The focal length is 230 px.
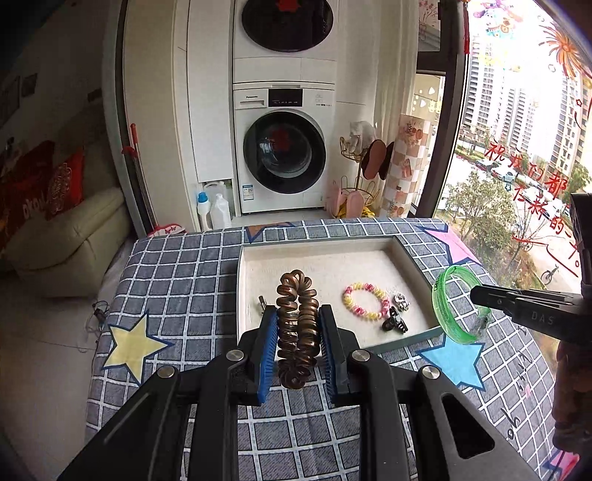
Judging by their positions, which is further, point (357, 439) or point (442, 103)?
point (442, 103)

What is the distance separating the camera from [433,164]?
1.069m

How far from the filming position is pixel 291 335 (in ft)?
0.364

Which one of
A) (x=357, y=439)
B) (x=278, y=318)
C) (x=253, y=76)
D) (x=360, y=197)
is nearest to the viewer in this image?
(x=278, y=318)

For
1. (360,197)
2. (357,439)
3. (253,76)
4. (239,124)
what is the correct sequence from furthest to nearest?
(360,197)
(239,124)
(253,76)
(357,439)

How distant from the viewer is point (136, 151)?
30.98 inches

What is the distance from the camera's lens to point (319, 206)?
1.622 meters

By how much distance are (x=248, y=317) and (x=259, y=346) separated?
240 mm

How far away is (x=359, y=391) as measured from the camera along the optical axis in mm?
60

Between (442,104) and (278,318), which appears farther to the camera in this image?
(442,104)

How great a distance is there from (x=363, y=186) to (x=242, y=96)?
94.8cm

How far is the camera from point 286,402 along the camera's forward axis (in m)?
0.212

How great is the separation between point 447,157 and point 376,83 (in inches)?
27.07

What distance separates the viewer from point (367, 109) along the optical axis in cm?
132.8

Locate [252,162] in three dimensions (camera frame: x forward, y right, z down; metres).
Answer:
(1.296, -0.261, -0.467)

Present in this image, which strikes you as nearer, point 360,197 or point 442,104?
point 442,104

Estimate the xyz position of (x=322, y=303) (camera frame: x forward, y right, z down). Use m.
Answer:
(0.326, 0.039, 0.091)

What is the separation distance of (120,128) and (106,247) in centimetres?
57.9

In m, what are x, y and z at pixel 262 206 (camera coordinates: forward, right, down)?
(1.531, -0.223, -0.233)

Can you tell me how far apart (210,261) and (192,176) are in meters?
1.025

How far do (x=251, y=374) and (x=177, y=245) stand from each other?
430 millimetres

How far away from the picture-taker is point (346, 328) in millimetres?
291

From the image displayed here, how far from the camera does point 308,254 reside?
1.335ft
